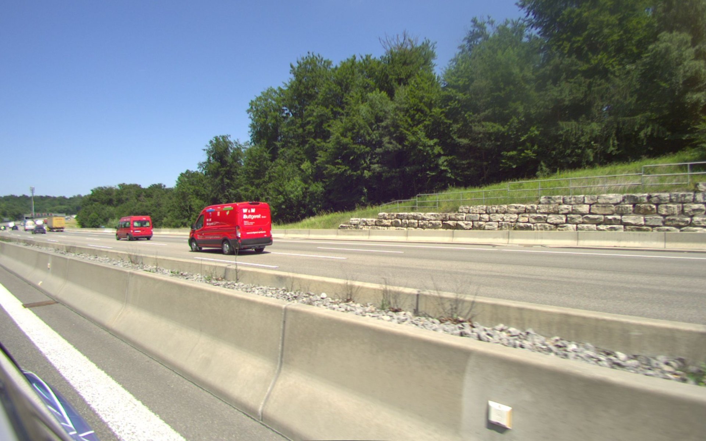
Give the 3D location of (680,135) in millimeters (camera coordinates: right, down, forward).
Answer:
(25587, -6252, 28168)

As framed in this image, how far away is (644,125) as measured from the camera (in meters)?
29.0

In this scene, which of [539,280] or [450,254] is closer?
[539,280]

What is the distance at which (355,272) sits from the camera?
1121 centimetres

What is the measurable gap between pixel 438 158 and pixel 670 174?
18.6 meters

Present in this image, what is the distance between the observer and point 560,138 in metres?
30.5

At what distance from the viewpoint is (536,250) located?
58.4 feet

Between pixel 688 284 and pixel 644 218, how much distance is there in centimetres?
1529

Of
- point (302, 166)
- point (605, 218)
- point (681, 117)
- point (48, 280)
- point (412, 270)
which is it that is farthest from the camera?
point (302, 166)

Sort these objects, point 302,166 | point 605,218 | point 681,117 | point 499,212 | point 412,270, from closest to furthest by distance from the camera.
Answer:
point 412,270
point 605,218
point 499,212
point 681,117
point 302,166

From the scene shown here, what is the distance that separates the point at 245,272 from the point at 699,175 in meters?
26.8

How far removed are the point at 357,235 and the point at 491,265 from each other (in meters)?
17.6

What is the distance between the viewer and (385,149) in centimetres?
3973

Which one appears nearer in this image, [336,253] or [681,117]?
[336,253]

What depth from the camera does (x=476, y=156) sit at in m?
37.5

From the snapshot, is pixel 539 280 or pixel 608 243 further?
pixel 608 243

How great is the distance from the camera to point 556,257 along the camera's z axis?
14.7 meters

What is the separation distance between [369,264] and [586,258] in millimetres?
8216

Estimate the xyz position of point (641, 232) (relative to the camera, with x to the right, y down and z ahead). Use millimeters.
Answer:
(14089, 637, 17612)

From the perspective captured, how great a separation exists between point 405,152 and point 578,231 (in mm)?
22435

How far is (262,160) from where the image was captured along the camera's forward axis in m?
62.3

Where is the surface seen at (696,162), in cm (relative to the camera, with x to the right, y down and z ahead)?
(1883, -299, 1978)

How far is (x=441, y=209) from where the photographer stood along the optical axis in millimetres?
29432
